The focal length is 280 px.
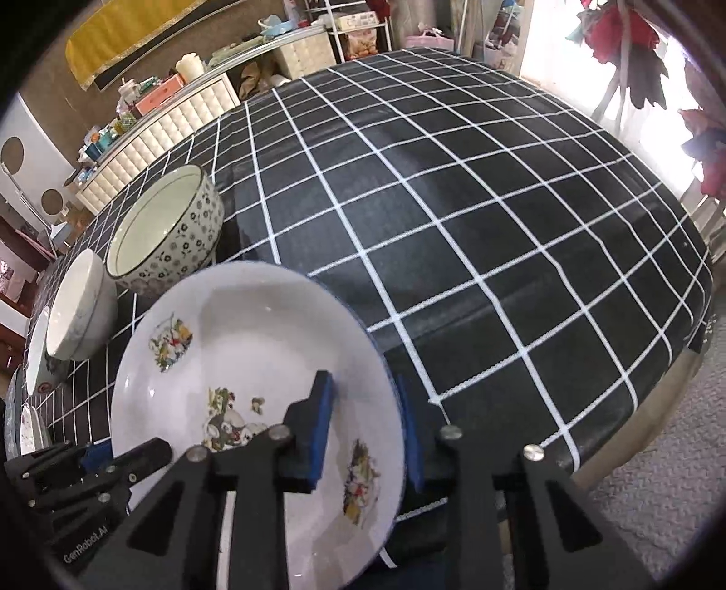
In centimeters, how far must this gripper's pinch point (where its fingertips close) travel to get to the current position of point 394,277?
6.4

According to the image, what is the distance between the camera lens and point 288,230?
0.626 feet

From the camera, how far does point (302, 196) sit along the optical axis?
0.203m

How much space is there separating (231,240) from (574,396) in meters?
0.255

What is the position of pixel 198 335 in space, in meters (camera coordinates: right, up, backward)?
(-0.103, -0.017, -0.150)

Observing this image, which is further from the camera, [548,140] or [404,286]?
[548,140]

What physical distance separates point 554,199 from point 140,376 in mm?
319

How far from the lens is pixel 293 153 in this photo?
0.234m

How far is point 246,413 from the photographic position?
0.133 meters

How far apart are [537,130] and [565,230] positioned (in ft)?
0.478

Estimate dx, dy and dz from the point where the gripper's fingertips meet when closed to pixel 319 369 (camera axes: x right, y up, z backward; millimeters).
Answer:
(-23, 7, -2)

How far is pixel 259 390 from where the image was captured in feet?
0.450

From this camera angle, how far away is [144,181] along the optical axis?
0.318m

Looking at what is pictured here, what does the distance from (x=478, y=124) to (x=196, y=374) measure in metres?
0.318

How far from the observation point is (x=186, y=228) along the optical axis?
0.140 m

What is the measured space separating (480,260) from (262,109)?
0.382m

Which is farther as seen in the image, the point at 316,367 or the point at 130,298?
the point at 130,298

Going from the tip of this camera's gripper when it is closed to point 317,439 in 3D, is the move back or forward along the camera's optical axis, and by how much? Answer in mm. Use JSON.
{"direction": "back", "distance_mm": 51}

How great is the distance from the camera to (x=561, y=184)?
0.167m

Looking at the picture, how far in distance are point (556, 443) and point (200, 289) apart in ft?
0.697

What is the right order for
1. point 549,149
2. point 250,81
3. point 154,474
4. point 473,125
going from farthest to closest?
point 250,81, point 473,125, point 549,149, point 154,474

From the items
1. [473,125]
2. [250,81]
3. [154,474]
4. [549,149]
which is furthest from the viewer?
[250,81]

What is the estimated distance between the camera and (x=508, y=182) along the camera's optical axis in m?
0.174

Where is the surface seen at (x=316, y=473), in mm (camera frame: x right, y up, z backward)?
(-13, -46, -67)

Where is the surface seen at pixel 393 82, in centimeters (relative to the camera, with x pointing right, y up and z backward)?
(4.0, 30.4, -28.0)

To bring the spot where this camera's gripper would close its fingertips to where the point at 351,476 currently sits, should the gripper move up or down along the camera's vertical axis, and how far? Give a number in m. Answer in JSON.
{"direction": "down", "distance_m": 0.037}

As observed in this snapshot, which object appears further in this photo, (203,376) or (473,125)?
(473,125)
